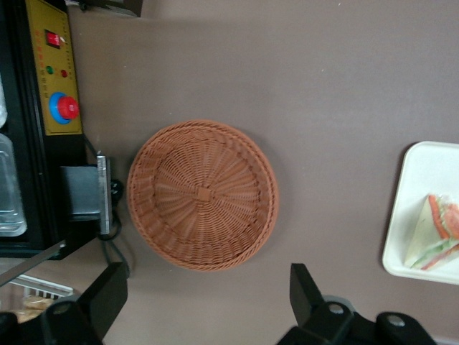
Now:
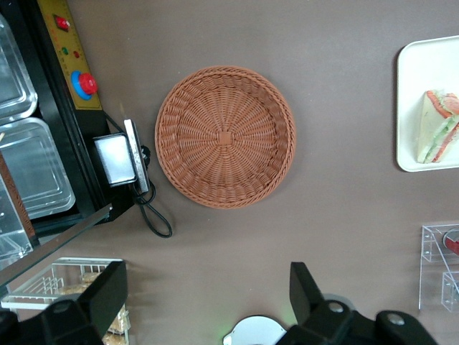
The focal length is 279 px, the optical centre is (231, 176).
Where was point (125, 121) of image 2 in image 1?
[98, 157]
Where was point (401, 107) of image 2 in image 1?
[399, 204]
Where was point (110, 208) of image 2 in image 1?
[62, 245]
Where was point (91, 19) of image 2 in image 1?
[90, 38]
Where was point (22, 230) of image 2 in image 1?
out of view
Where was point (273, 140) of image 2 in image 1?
[254, 207]
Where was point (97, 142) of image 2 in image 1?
[63, 171]
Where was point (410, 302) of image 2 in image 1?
out of view
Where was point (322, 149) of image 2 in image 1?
[305, 227]
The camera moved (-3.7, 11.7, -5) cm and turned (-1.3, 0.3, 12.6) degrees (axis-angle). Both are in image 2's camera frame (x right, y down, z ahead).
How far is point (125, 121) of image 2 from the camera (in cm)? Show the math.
Match in image 1: (98, 157)
Lens distortion: small
Without the rotation = (98, 157) rotated by (1.3, -0.3, -12.6) degrees = (94, 180)
Shift in y = 180 - 121 = 59 px
Pixels from centre = 180 - 176 = 4 px
Depth = (focal length * move down - pixels from centre * move ahead) / shift = (279 * 11.7 - 4 * (-5)) / 59 = (3264.3 - (-20)) / 59 = 3284.3 / 59 = 55.7 cm
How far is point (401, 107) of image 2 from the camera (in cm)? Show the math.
Match in image 1: (399, 204)
Lens distortion: small
Without the rotation = (399, 204) rotated by (1.3, -0.3, -12.6) degrees = (398, 161)
Shift in y = 161 - 107 = 54 px
Pixels from centre = 161 - 176 = -15 px
Depth = (focal length * move down - pixels from centre * move ahead) / shift = (279 * 11.7 - (-15) * (-5)) / 54 = (3264.3 - 75) / 54 = 3189.3 / 54 = 59.1 cm
